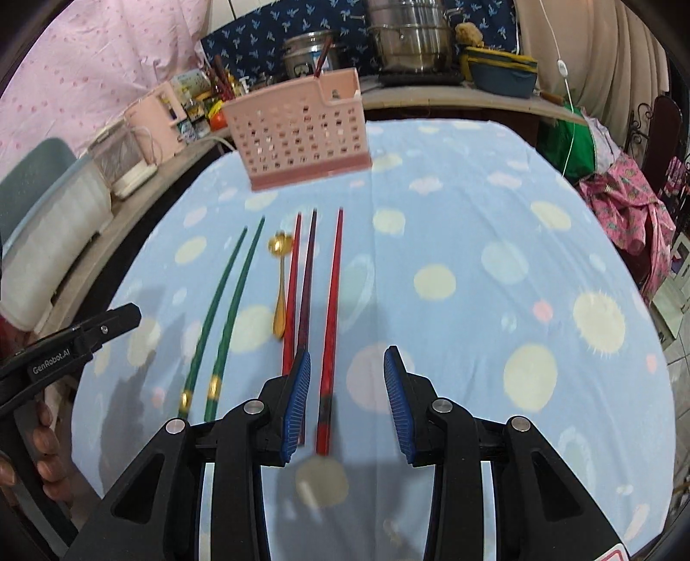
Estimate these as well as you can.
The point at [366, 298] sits 21 centimetres from the camera.
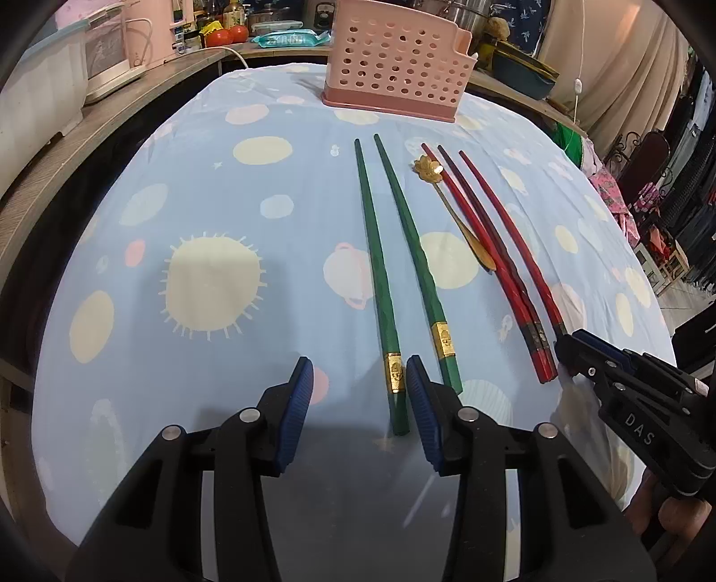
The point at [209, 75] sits 37 centimetres from the camera.
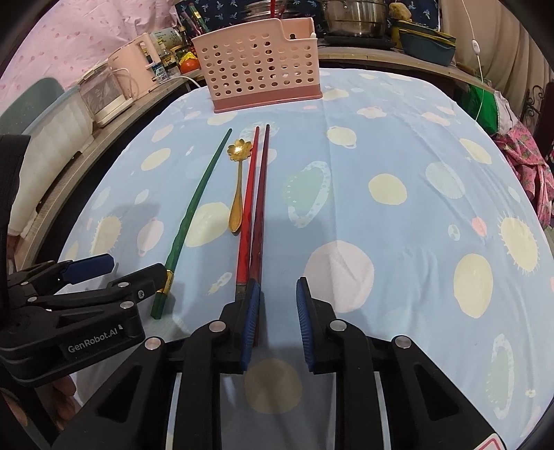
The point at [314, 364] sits 6 centimetres from the camera.
